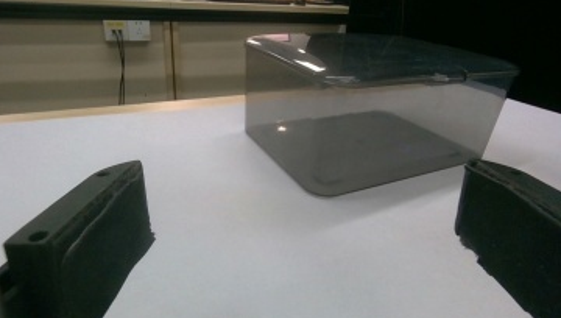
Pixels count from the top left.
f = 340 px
Quick check: how far is the surface at (167, 287) from the surface at (471, 75)?
=> 28.7 centimetres
Depth estimate for the surface at (38, 16), please.
=> 113.4 centimetres
Depth comparison between the surface at (155, 268) and the surface at (435, 120): which is farther?
=> the surface at (435, 120)
What's the z-distance of the surface at (342, 183) from the camera?
=> 28.1 centimetres
